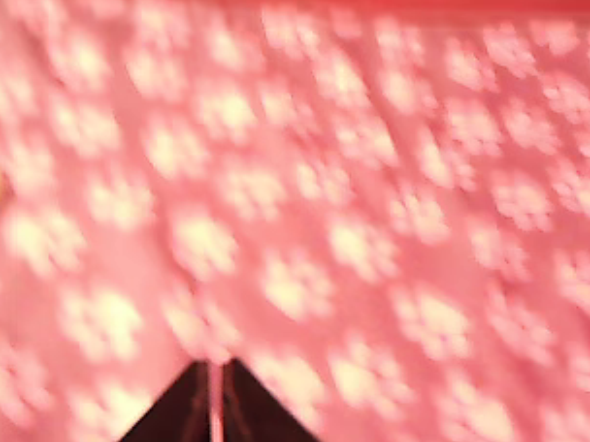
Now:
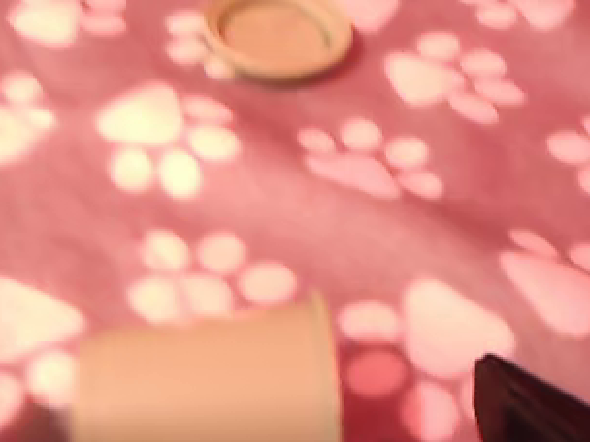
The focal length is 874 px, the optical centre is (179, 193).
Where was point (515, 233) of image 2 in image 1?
[1, 345]
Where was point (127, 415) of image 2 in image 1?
out of view
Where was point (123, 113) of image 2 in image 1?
out of view
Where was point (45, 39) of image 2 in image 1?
out of view
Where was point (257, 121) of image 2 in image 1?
out of view
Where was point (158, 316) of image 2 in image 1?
out of view
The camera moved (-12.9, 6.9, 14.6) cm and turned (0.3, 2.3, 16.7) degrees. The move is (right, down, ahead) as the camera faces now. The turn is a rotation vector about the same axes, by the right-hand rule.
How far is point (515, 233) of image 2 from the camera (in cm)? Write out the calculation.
Same point in image 1: (1, 345)
Lens distortion: small
With the camera's turn undone = (1, 345) rotated by (-0.3, -2.3, -16.7) degrees = (17, 401)
Shift in x = 17 - 515 = -498 px
Pixels from centre = 17 - 179 = -162 px
Depth = (focal length * move right - pixels from centre * move ahead) / shift = (874 * (-12.9) - (-162) * 14.6) / (-498) = (-11274.6 - (-2365.2)) / (-498) = -8909.4 / (-498) = 17.9 cm
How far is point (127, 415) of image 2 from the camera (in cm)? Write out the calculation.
Same point in image 1: out of view, so can't triangulate
Depth by eye: about 12.3 cm
